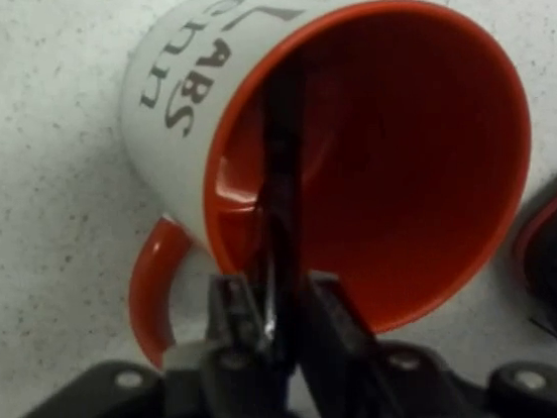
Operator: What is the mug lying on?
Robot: The mug is lying on a white speckled surface.
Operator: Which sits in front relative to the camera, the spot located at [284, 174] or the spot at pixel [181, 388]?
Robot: The spot at pixel [181, 388]
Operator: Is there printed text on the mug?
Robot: Yes, there is lettering printed on the outside of the mug.
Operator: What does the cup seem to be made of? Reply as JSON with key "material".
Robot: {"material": "ceramic"}
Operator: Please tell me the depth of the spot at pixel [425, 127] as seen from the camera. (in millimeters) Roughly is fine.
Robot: 226 millimetres
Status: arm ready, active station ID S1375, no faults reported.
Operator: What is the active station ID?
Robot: Station S1375
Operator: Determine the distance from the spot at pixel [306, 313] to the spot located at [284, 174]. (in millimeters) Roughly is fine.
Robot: 45 millimetres
